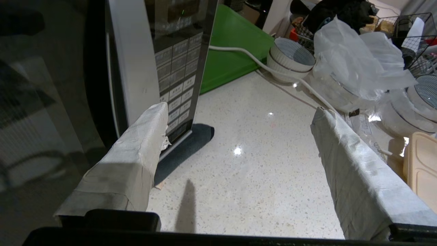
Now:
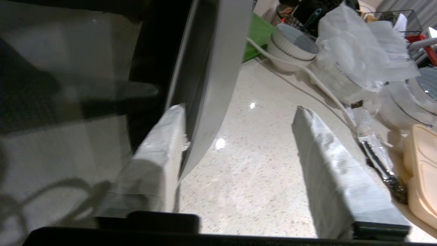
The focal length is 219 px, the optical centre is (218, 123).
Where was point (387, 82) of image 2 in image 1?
[388, 90]
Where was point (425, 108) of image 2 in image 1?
[425, 116]
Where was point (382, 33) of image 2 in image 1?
[378, 44]
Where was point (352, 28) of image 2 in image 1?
[347, 40]
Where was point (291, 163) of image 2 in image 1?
[282, 169]
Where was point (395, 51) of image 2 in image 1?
[391, 60]
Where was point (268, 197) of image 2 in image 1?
[256, 199]
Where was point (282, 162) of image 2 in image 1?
[273, 168]
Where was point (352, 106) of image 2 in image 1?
[350, 115]
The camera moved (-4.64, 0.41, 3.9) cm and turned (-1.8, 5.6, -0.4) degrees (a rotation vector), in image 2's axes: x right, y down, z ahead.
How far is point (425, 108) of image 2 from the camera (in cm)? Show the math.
In image 1: (425, 116)
Lens distortion: too large to triangulate
Depth by eye ≈ 44.2 cm
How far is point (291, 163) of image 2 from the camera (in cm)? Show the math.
In image 1: (282, 169)
Lens distortion: small
With the camera's turn undone = (282, 169) rotated by (1.8, -5.6, 0.4) degrees = (259, 161)
Disparity in x = 259 - 291 = -32 px
Pixels from centre = 259 - 218 = 41 px
Depth = (focal length * move right - pixels from centre * move ahead) / disparity = (219 * (-4.64) - 41 * 3.9) / (-32) = (-1016.16 - 159.9) / (-32) = -1176.06 / (-32) = 36.8 cm
